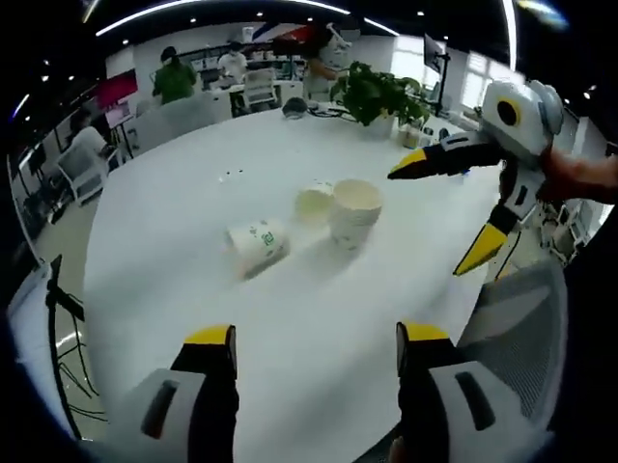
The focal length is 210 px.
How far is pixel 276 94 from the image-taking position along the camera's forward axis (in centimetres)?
263.1

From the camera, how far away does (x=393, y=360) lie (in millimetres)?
218

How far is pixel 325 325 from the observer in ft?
0.833

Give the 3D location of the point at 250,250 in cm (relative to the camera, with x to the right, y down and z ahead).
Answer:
(-8.4, 2.4, 26.1)

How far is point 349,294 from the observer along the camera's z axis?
0.944 feet

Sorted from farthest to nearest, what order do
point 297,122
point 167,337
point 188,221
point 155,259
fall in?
point 297,122, point 188,221, point 155,259, point 167,337

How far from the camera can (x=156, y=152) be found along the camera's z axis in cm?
65.5

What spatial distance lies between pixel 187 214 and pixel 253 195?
15.7 centimetres

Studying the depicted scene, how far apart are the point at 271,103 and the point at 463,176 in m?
2.971

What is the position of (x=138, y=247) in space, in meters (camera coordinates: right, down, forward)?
(-0.375, 0.033, 0.316)

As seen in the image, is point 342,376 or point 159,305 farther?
point 159,305

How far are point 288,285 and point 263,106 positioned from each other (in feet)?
10.330

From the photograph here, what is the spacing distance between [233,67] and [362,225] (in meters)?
4.055

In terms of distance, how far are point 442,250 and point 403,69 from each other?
5.868 m

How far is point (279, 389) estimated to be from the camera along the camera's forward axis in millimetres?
190

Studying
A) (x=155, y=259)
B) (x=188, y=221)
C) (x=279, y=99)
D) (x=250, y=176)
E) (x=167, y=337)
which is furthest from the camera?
(x=279, y=99)

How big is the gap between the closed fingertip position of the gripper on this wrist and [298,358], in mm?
146

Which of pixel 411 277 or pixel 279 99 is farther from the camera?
pixel 279 99

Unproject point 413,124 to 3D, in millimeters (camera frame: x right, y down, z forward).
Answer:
(394, -423, 658)

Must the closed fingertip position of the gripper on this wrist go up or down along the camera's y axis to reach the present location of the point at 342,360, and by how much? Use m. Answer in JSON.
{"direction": "down", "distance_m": 0.112}

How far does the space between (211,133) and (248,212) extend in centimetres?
62.3

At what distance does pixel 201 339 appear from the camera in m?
0.081

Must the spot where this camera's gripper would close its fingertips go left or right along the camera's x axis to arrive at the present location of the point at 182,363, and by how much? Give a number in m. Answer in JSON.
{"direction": "left", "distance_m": 0.052}

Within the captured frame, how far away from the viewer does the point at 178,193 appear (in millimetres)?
442

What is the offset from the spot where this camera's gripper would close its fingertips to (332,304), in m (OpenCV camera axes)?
(0.029, 0.052, 0.152)

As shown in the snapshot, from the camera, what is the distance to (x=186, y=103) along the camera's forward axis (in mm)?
726

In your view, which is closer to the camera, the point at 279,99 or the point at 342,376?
the point at 342,376
